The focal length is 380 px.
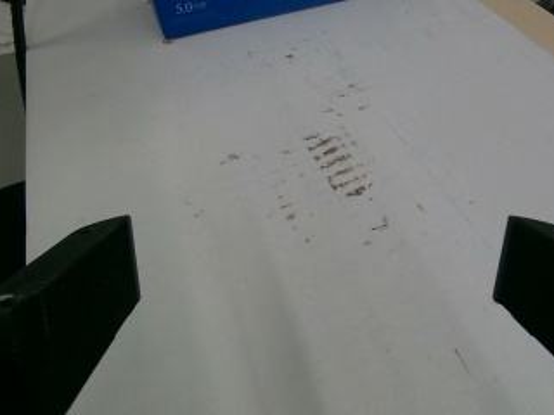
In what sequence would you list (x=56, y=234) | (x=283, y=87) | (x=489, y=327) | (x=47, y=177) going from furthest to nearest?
(x=283, y=87) → (x=47, y=177) → (x=56, y=234) → (x=489, y=327)

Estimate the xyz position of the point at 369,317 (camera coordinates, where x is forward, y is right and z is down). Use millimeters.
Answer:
(231, 57, 68)

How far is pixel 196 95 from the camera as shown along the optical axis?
0.35 meters

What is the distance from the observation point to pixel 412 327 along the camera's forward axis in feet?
0.74

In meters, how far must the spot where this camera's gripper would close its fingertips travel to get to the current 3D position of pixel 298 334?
0.13

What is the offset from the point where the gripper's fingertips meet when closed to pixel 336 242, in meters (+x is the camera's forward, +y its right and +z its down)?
(0.148, 0.031, 0.016)

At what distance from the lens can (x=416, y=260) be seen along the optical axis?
25.1cm

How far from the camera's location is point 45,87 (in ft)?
1.20

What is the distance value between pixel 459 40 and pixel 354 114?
0.16 metres

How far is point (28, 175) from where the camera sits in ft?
1.00

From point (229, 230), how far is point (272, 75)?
0.18 metres

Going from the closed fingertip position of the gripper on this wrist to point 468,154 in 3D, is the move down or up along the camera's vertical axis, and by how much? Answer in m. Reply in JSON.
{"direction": "up", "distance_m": 0.051}

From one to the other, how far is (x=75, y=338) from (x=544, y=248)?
0.10 m

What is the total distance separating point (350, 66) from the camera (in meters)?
0.37

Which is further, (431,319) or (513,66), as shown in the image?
(513,66)

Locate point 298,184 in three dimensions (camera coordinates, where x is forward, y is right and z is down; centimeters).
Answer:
(29.0, 1.7, -1.8)

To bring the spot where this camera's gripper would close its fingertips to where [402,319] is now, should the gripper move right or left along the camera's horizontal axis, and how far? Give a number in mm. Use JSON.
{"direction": "right", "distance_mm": 67}

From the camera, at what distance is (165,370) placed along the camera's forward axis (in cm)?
21.9

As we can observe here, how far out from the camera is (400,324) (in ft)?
0.75

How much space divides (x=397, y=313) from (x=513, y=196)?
13.4 cm

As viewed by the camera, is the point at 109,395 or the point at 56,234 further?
the point at 56,234

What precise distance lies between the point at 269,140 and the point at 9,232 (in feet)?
1.05

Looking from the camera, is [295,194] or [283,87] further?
[283,87]

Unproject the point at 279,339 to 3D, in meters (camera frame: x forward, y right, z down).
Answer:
(0.226, 0.002, 0.080)

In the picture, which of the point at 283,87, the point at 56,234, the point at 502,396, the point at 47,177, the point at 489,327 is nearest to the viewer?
the point at 502,396

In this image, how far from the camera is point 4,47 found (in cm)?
148.6

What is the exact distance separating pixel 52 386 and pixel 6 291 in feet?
0.06
